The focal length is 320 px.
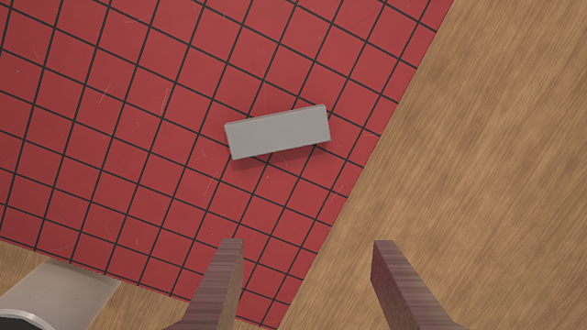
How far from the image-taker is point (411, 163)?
994mm

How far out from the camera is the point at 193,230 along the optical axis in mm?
307

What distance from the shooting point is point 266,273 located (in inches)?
12.79

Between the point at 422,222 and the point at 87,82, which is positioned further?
the point at 422,222

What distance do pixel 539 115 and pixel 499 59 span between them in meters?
0.226

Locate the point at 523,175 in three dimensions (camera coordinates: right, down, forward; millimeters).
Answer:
(730, 34, 1030)

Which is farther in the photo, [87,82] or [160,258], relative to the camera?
[160,258]

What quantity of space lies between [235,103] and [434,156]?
86.2 cm

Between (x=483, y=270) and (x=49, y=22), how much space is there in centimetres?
130.1

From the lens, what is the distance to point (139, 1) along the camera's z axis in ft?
0.828

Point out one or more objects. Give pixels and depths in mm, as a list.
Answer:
- block [278, 131]: 268 mm

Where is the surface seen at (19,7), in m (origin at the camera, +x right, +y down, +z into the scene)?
(-0.210, -0.120, 0.248)

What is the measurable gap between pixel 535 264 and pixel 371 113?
1.202m

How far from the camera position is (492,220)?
106.6 centimetres

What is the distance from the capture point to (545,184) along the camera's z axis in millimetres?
1044

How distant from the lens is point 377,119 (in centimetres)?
29.0

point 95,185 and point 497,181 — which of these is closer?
point 95,185

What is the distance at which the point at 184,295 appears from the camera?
1.068ft
